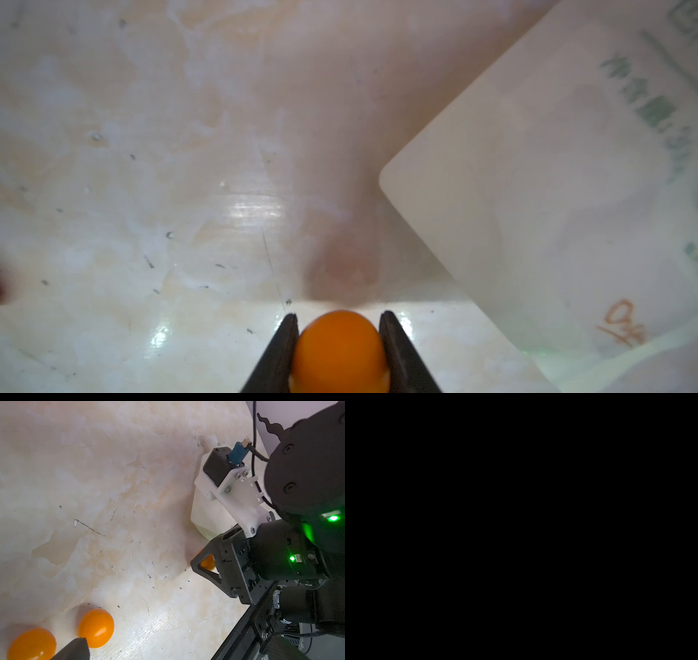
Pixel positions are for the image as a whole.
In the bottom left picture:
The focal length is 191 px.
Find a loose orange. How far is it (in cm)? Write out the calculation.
Location: (96, 627)
Edges: (84, 615), (109, 640)
Size in pixels = √((109 − 84)² + (640 − 615)²) = 35 px
Actual size ≈ 3.2 cm
Depth = focal length × actual size / size in pixels = 191 × 3.2 / 35 = 17.5 cm
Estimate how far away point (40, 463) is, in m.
0.201
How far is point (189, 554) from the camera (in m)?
0.293
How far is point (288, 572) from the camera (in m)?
0.172
